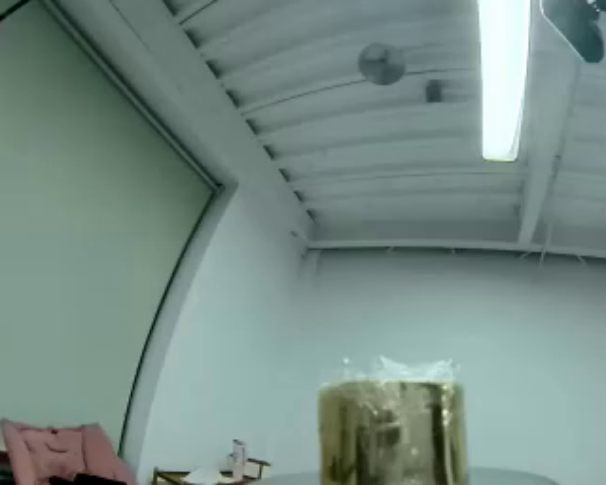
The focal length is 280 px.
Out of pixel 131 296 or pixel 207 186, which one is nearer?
pixel 131 296

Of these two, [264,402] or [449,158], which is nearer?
[449,158]

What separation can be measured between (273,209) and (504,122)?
193.1 cm

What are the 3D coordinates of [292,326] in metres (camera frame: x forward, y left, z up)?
(2.653, 0.118, -0.774)

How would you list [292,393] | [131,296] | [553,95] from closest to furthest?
[553,95] < [131,296] < [292,393]

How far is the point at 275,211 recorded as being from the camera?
8.910 feet

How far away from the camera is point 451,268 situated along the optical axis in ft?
7.423

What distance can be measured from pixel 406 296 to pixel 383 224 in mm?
718

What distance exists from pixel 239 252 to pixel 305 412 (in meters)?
1.371

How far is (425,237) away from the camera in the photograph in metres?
2.334

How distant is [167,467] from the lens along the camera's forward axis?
4.635 feet

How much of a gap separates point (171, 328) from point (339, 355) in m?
1.296

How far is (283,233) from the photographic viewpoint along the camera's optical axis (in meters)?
2.796

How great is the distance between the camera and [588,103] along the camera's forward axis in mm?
1155

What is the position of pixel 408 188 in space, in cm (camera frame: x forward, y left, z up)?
(225.0, -80.7, 46.2)

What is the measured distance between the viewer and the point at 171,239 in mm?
2059

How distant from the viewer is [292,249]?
2.892 m

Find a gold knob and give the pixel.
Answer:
(394,436)
